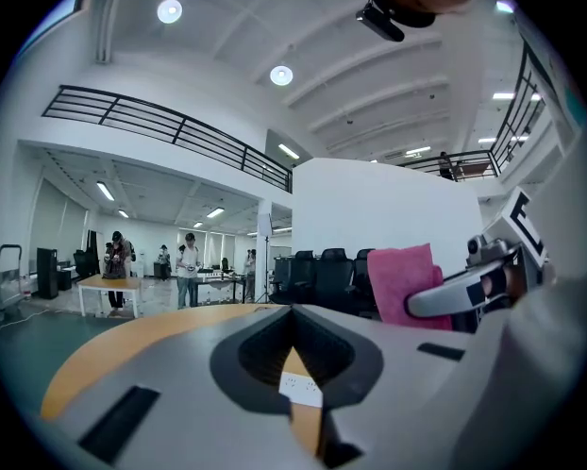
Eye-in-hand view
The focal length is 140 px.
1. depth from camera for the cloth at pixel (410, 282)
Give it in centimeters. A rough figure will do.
12
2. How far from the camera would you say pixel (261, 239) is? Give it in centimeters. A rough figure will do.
314
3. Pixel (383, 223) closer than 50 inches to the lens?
Nope.
